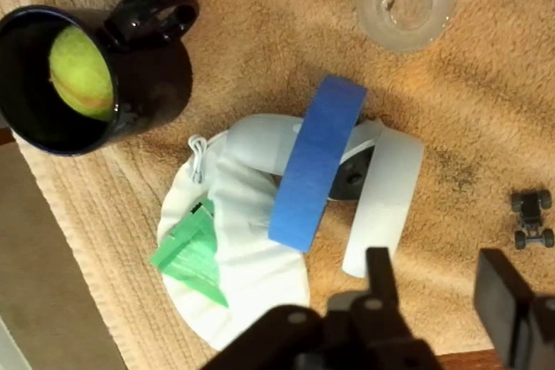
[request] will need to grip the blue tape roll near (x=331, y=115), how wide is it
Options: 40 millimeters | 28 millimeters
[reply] 28 millimeters
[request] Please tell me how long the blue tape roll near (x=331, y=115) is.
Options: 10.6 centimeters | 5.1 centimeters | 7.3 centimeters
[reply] 10.6 centimeters
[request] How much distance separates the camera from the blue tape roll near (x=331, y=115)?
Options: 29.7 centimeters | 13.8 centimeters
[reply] 29.7 centimeters
